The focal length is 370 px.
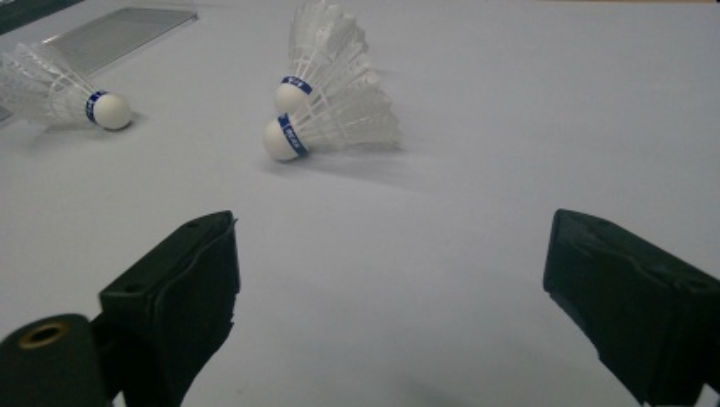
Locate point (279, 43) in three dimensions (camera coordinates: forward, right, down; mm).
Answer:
(365, -80, -159)

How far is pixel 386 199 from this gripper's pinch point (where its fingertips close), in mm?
87

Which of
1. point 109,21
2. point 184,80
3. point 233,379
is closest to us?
point 233,379

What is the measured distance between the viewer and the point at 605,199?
18.2 cm

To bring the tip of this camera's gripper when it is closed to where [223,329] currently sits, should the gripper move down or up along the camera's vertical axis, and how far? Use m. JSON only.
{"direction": "down", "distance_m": 0.022}

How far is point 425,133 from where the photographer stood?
0.775 ft

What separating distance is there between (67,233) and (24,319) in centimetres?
5.4

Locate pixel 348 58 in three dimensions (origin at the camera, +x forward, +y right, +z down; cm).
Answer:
(20.3, -0.6, -8.0)

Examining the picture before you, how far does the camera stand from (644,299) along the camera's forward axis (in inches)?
2.40

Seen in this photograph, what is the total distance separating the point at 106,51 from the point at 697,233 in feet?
1.71

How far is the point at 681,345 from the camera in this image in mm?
58

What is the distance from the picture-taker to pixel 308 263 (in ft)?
0.57

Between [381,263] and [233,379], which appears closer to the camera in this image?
[233,379]

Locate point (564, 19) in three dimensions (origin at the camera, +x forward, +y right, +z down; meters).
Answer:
(0.330, 0.185, -0.166)

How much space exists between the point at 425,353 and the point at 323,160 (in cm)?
13.1

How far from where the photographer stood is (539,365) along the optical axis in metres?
0.13

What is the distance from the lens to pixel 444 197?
0.20 m

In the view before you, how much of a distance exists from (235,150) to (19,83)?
0.19 metres

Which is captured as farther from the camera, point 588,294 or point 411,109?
point 411,109

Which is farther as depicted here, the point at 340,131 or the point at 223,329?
the point at 340,131

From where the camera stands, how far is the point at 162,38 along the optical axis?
1.363 ft

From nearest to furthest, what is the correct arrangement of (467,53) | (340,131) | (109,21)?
(340,131) → (467,53) → (109,21)

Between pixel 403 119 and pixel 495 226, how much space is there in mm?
104

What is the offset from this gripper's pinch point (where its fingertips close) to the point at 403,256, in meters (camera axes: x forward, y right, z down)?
(0.059, 0.011, 0.018)

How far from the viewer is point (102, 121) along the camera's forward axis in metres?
0.27

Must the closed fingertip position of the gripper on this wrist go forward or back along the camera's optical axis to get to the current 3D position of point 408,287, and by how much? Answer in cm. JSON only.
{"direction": "forward", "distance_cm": 4.8}

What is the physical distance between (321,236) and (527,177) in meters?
0.11
